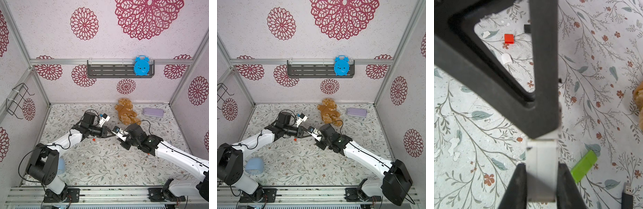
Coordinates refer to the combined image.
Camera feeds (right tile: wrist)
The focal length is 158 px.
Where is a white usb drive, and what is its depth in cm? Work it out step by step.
Position in the image: (540, 153)
Endpoints: (526, 159), (558, 161)
Size in the image = sqrt((558 - 526)**2 + (161 - 159)**2) = 32 px
Actual size ~ 1.8 cm
Distance from the camera = focal length * actual size / size in the image = 158 * 1.8 / 32 = 8.9 cm
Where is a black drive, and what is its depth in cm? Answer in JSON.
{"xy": [626, 201], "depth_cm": 26.6}
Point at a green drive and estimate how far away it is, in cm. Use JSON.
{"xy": [584, 166], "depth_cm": 26.3}
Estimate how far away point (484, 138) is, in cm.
24.4
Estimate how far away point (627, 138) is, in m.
0.310
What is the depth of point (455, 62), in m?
0.053
